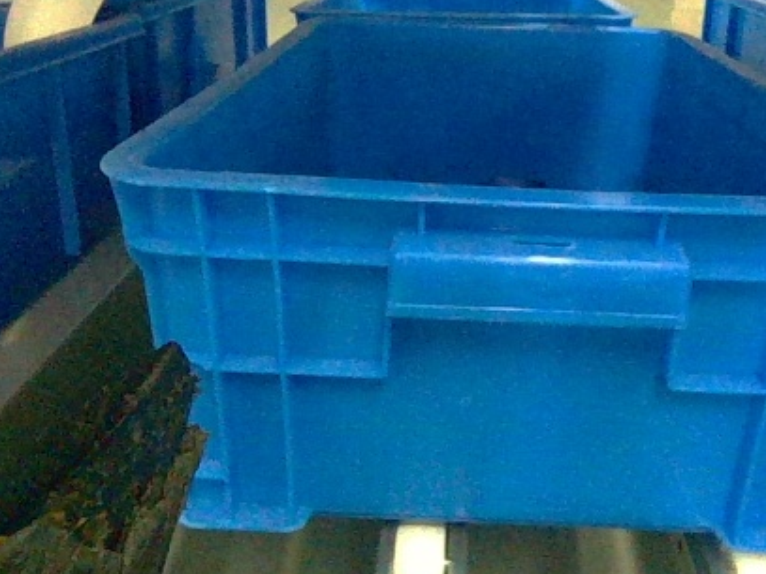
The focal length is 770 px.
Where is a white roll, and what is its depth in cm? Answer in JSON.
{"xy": [416, 541], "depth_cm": 34.4}
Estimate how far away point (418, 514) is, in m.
0.321
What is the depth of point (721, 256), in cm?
26.6
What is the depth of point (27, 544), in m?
0.065
